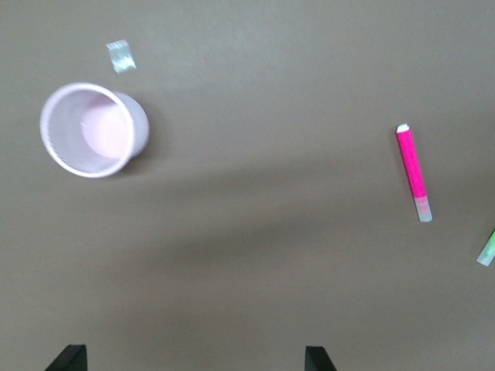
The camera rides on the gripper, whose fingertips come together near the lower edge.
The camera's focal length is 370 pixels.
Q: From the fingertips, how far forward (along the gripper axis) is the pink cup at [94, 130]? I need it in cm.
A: 28.8 cm
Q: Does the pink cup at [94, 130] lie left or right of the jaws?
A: Left
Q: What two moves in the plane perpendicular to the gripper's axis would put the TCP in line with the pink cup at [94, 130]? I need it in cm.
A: 14.0 cm left, 13.9 cm up
